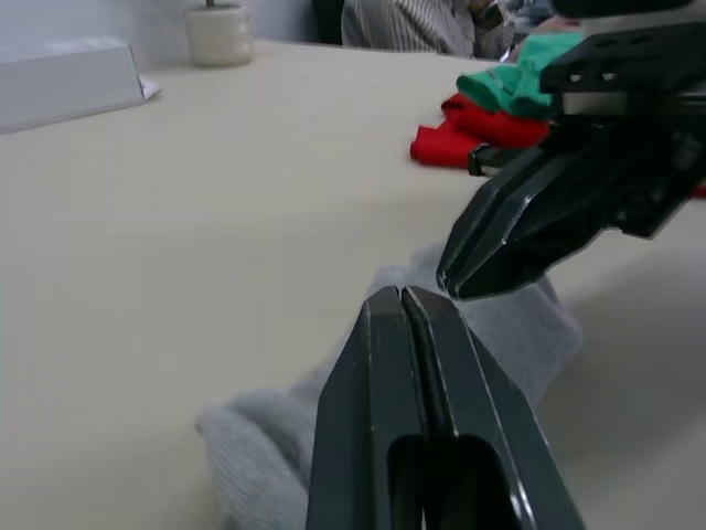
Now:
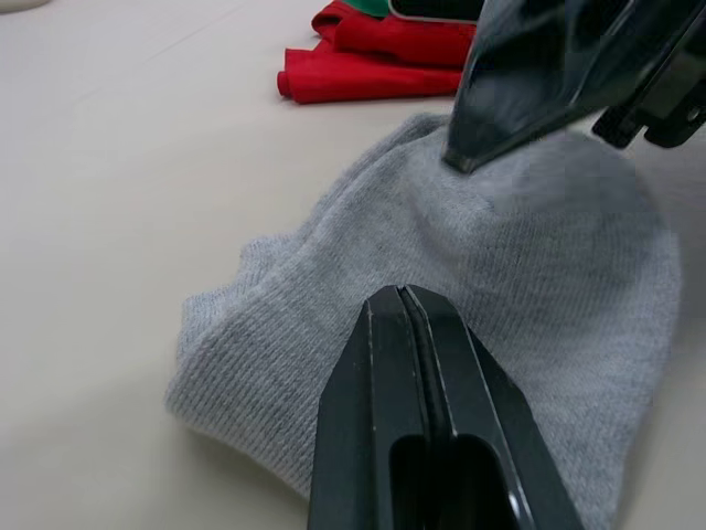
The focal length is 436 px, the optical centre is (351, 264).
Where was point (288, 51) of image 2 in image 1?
[420, 127]
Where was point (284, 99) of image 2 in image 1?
[412, 162]
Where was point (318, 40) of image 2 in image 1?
[443, 119]
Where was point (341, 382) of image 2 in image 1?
on the gripper
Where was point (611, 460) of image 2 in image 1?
[551, 361]
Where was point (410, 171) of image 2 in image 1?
hidden
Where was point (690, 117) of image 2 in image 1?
[647, 214]
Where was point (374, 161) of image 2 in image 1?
hidden
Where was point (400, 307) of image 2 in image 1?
on the gripper
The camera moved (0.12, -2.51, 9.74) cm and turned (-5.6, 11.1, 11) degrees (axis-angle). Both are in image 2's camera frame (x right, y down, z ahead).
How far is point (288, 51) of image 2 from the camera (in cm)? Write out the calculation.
Match in image 1: (420, 127)
Lens distortion: small
Without the rotation = (420, 127) rotated by (5.6, -11.1, -11) degrees = (304, 77)
Disparity in y = 77 − 51 = 26 px
Pixels from centre = 77 − 264 = -187 px
Depth = (focal length × move down − pixels from centre × move ahead) / disparity = (436 × (-2.51) − (-187) × 9.74) / 26 = (-1094.36 − (-1821.38)) / 26 = 727.02 / 26 = 28.0 cm
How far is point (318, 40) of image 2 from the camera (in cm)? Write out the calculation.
Match in image 1: (443, 119)
Lens distortion: small
Without the rotation = (443, 119) rotated by (5.6, -11.1, -11) degrees = (326, 65)
Disparity in y = 65 − 40 = 25 px
Pixels from centre = 65 − 264 = -199 px
Depth = (focal length × move down − pixels from centre × move ahead) / disparity = (436 × (-2.51) − (-199) × 9.74) / 25 = (-1094.36 − (-1938.26)) / 25 = 843.9 / 25 = 33.8 cm
